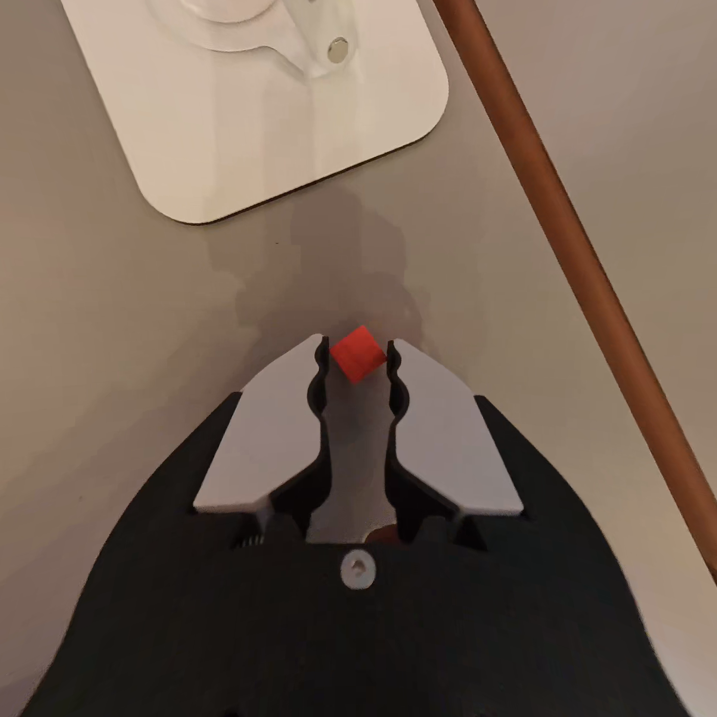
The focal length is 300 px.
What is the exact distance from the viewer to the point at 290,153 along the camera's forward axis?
0.509 ft

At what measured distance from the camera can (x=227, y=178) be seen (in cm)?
15.4

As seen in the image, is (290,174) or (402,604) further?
(290,174)

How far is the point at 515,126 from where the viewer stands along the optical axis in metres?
0.162

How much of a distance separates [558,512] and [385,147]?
6.77 inches

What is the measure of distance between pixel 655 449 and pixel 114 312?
0.959 feet

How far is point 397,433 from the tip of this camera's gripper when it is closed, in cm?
7.1

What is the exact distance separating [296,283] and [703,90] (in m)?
0.245

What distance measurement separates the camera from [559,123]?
0.532ft

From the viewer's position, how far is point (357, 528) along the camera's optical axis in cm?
15.6

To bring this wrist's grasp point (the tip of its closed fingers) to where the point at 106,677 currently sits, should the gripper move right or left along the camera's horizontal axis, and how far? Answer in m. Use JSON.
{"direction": "left", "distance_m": 0.033}

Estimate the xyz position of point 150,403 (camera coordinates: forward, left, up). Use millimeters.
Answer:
(155, 107, -23)

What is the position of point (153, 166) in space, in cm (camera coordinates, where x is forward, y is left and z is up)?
(15.4, 10.5, 9.8)

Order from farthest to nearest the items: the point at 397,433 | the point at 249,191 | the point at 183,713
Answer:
the point at 249,191 → the point at 397,433 → the point at 183,713

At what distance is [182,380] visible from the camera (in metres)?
0.155

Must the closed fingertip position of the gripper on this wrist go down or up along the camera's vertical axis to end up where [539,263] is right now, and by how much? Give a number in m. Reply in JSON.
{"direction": "up", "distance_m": 0.043}

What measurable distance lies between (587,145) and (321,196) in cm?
14.6

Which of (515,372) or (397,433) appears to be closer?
(397,433)

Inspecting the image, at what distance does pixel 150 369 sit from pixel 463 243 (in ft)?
0.579

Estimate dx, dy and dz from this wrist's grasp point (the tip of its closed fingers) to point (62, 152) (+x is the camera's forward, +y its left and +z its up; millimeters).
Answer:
(11, 153, 99)

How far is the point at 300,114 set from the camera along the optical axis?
0.510 ft

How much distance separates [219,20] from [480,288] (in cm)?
18.6

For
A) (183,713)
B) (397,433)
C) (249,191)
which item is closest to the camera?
(183,713)

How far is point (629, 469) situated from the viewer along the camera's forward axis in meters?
0.159

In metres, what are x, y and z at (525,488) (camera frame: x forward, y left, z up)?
(0.068, -0.038, -0.029)

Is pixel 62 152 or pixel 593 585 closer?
pixel 593 585

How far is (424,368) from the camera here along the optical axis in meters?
0.106
